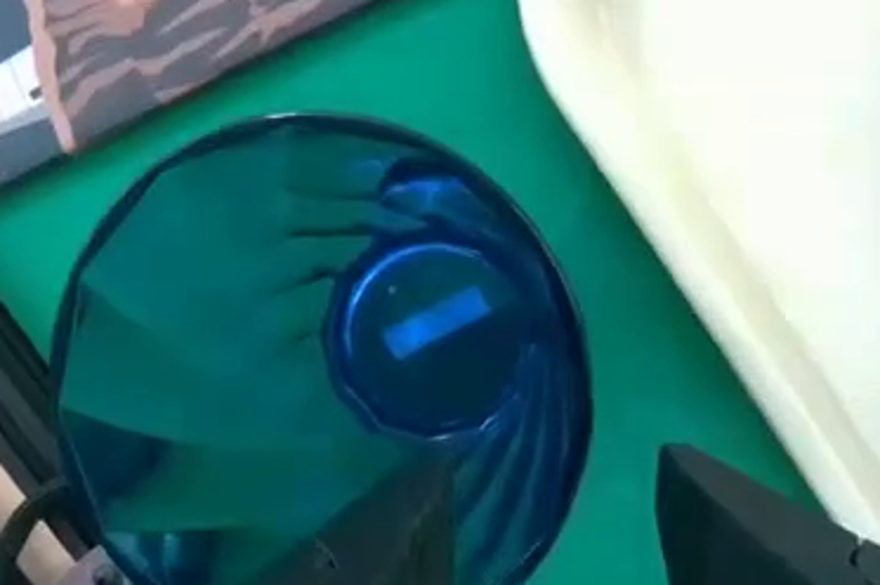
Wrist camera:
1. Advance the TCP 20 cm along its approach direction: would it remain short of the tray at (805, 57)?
no
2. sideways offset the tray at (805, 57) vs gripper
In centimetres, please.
7.9 to the right
